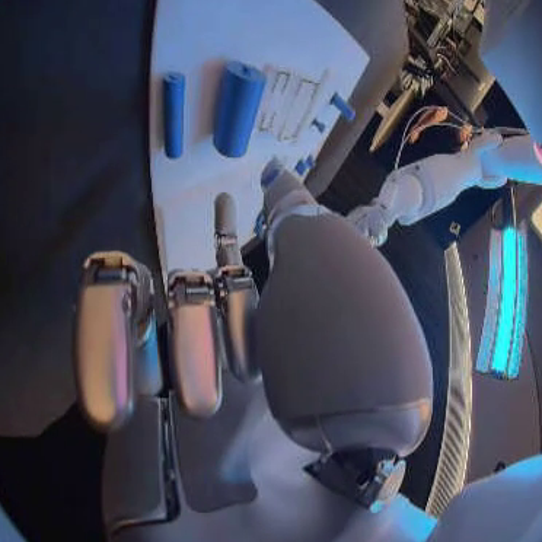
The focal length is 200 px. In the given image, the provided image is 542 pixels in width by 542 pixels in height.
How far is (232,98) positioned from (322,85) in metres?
0.180

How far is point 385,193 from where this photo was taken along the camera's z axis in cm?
39.2

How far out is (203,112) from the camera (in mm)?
132

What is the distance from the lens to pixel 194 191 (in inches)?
7.58

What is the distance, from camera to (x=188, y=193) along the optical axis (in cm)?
18.6

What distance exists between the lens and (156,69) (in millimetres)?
80

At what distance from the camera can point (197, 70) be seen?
10.1 centimetres

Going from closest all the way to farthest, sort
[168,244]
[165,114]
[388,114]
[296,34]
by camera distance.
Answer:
[165,114]
[296,34]
[168,244]
[388,114]

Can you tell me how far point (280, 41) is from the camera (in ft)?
0.415

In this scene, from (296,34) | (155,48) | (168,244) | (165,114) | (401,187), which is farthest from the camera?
(401,187)

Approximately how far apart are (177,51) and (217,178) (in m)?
0.128

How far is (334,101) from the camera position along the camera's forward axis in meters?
0.255

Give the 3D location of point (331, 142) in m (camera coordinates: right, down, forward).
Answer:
(0.158, -0.265, 0.448)

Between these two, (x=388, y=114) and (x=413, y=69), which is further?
(x=388, y=114)

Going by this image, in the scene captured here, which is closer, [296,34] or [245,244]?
[296,34]

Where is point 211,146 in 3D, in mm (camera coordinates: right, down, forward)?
(-57, -95, 167)

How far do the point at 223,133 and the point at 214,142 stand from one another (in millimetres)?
16

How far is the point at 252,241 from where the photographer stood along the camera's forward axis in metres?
0.522

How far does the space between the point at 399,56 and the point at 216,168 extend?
0.624 m

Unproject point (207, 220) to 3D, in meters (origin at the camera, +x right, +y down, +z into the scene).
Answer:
(-0.085, -0.053, 0.250)

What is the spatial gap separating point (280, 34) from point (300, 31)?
0.029 m

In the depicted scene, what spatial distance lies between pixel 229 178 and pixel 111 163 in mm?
143

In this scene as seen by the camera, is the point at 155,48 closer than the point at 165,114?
Yes
